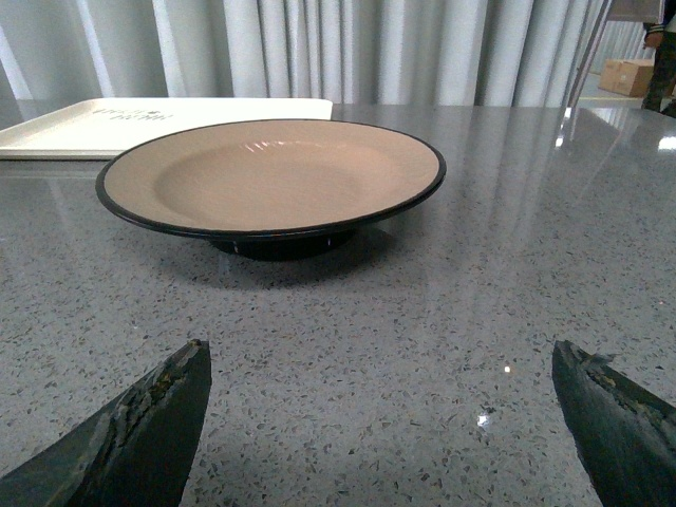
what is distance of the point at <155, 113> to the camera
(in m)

0.616

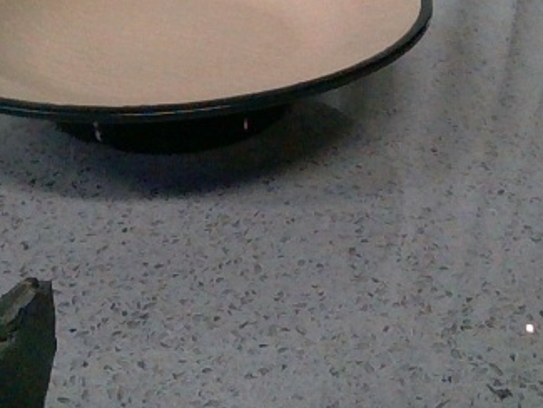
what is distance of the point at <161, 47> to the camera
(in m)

0.312

